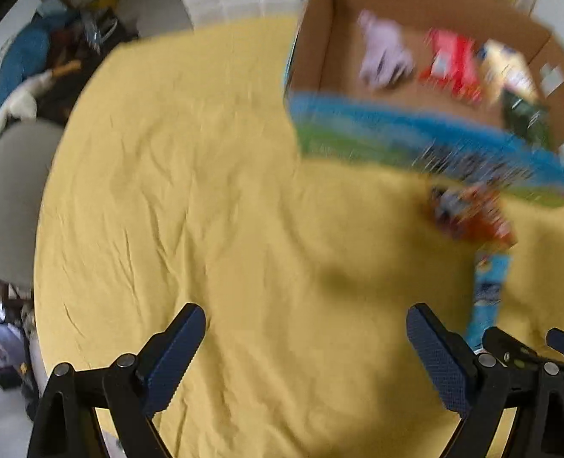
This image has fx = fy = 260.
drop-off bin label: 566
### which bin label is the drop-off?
bin 566

### Measure pixel [339, 443] to the yellow cloth at [201, 196], straight line.
approximately 30.8 cm

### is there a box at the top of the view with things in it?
Yes, there's an open box at the top with several items inside.

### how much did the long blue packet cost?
Can't tell the price of the blue packet from the photo.

### Seen from the camera, which is farther off, pixel [491, 278] or the yellow cloth at [201, 196]?
the yellow cloth at [201, 196]

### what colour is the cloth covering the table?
pale yellow

### In this image, is pixel [175, 183] over 40 cm away from the camera? (Y/N)
N

